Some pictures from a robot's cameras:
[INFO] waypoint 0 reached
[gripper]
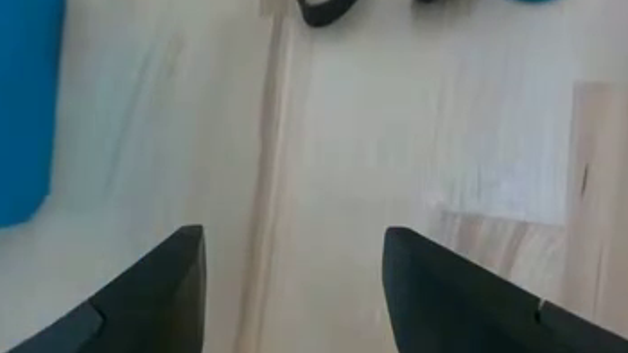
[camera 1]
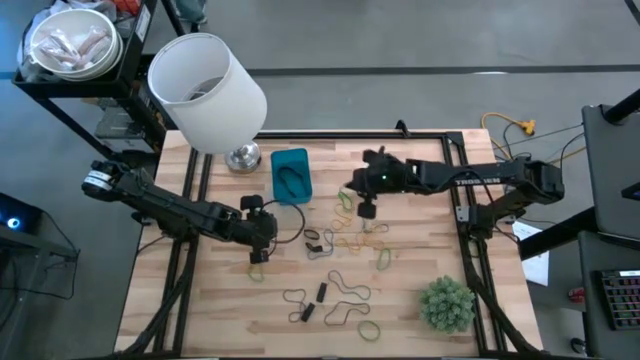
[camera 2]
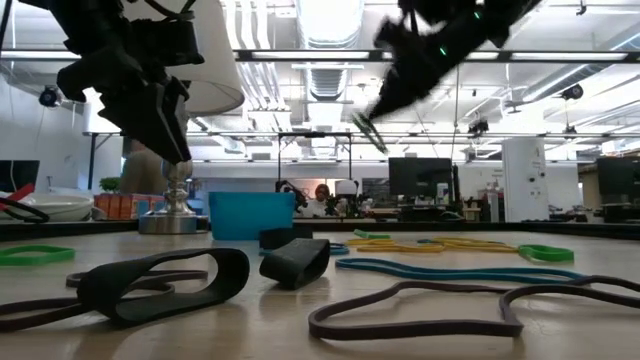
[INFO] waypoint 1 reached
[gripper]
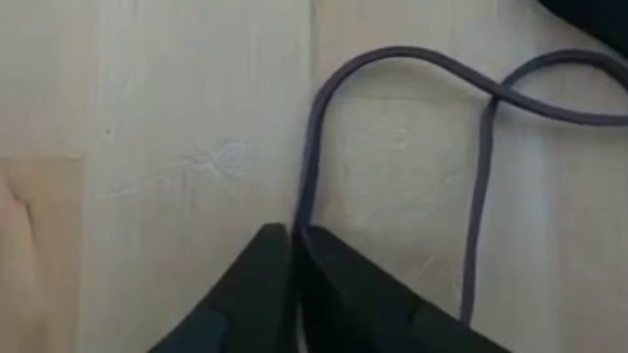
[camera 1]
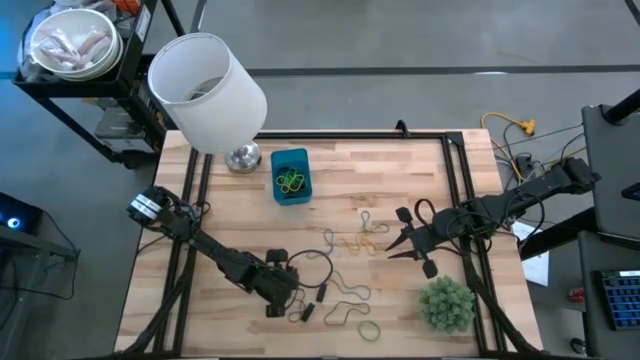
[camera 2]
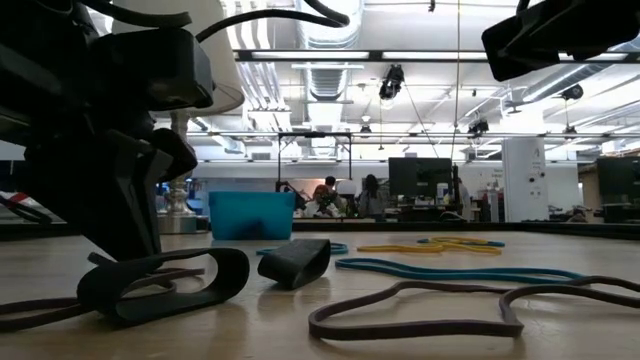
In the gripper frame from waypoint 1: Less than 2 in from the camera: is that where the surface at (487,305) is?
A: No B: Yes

A

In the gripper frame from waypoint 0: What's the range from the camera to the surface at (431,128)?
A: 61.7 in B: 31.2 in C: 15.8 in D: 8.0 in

D

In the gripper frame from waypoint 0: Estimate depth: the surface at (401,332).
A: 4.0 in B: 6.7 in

A

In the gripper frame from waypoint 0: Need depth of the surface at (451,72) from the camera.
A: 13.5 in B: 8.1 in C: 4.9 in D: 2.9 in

B

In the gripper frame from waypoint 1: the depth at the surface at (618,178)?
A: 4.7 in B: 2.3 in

A

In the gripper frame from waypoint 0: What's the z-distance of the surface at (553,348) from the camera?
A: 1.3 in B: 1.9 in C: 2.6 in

C

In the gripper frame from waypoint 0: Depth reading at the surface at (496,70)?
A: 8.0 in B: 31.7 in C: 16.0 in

A

